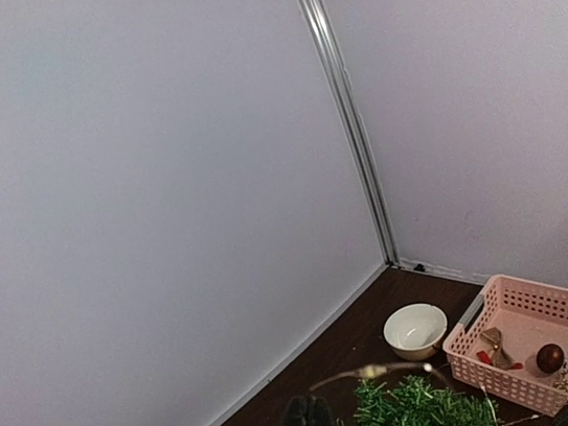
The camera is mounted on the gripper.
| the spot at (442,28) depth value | 54 centimetres |
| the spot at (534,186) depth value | 55 centimetres |
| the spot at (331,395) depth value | 58 centimetres |
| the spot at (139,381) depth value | 54 centimetres |
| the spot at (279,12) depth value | 68 centimetres |
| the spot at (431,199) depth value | 76 centimetres |
